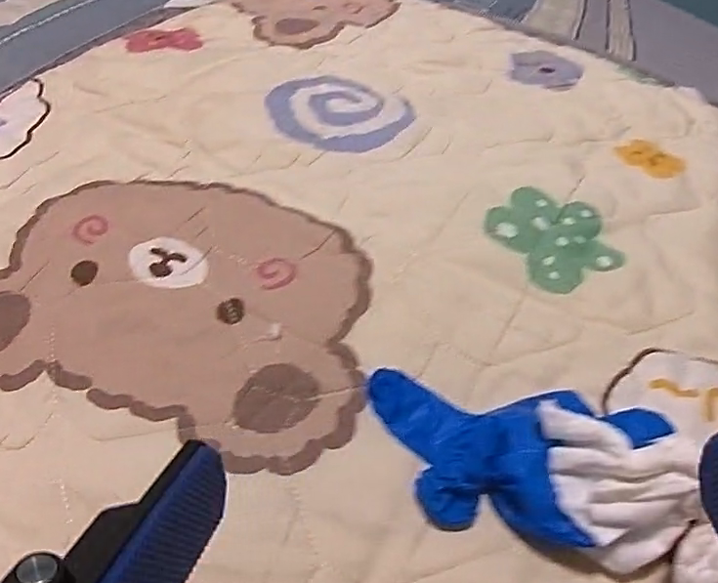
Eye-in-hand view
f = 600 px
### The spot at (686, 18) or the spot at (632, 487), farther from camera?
the spot at (686, 18)

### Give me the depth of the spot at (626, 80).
approximately 565 mm

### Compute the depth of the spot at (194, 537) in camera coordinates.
approximately 104 mm

